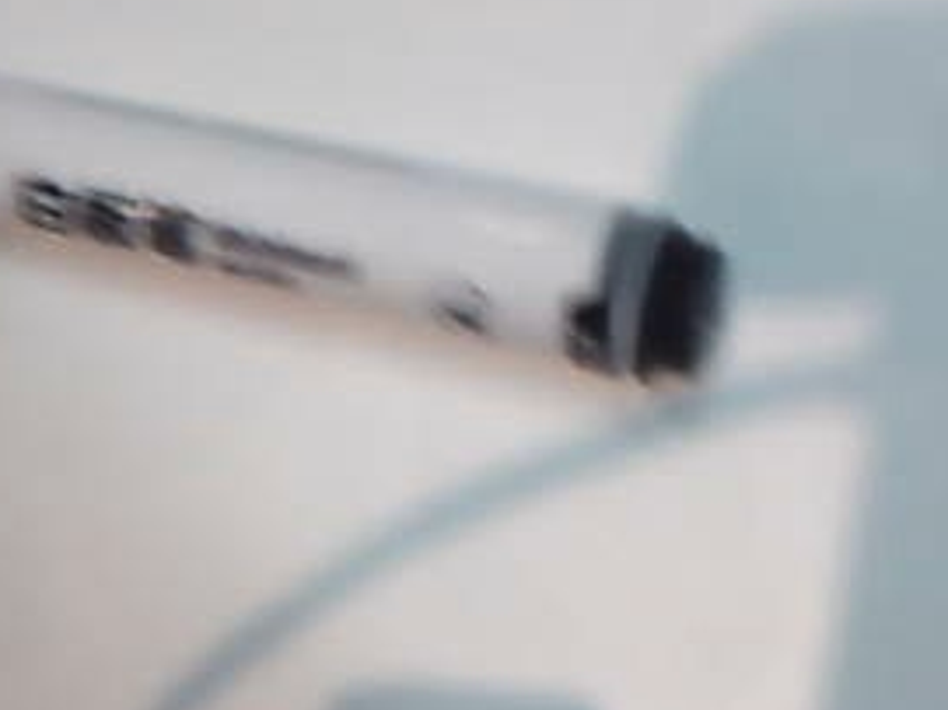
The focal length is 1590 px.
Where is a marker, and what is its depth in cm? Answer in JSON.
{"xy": [533, 267], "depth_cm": 14.4}
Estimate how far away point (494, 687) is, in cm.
15.6
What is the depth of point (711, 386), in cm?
15.2
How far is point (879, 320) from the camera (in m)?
0.147
